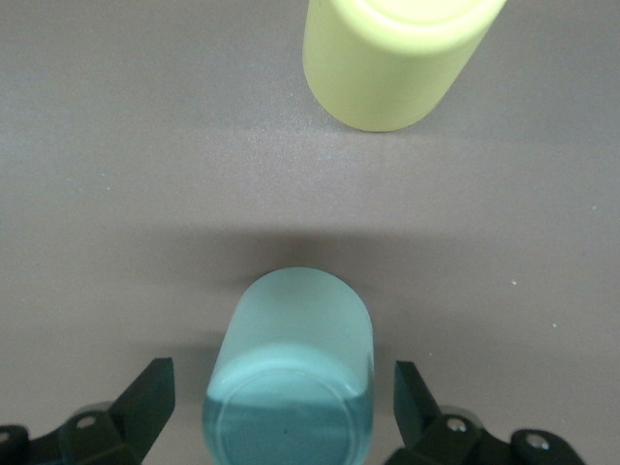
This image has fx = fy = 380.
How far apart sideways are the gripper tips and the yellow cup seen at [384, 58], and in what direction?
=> That's 3.3 centimetres to the right.
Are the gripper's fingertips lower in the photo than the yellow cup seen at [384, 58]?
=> Yes.
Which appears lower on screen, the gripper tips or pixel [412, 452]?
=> In the image, pixel [412, 452] appears lower than the gripper tips.
